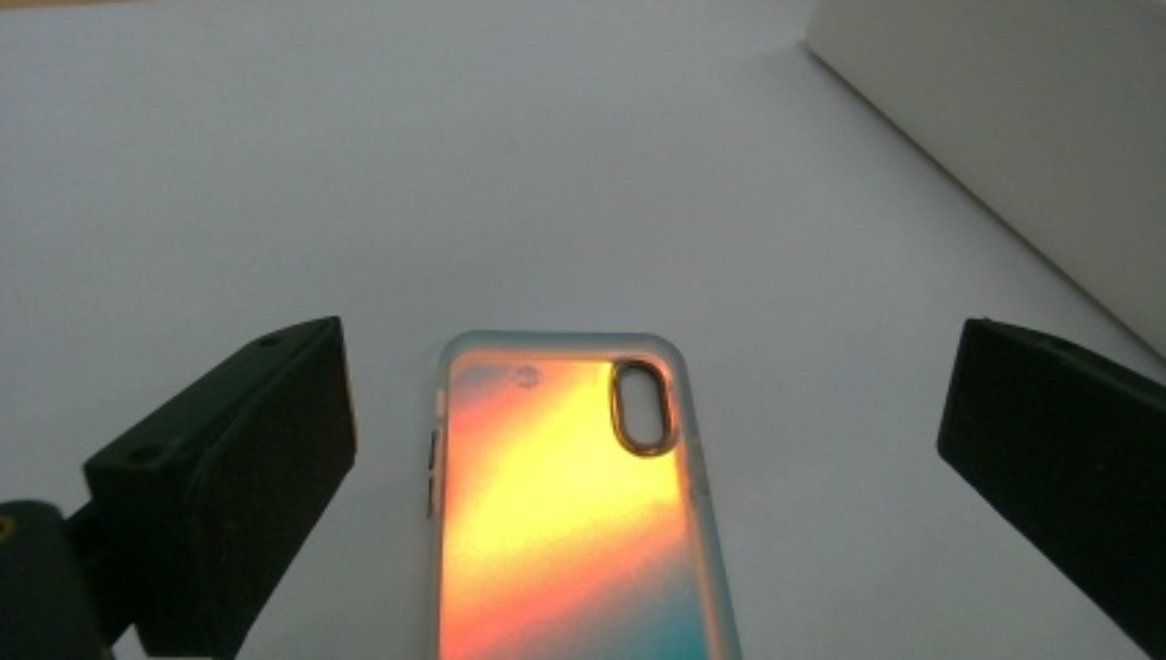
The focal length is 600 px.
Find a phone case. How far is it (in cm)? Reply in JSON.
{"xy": [581, 570], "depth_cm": 15.5}
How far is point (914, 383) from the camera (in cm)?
21.0
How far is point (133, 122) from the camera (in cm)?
21.6
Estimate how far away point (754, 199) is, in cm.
25.2
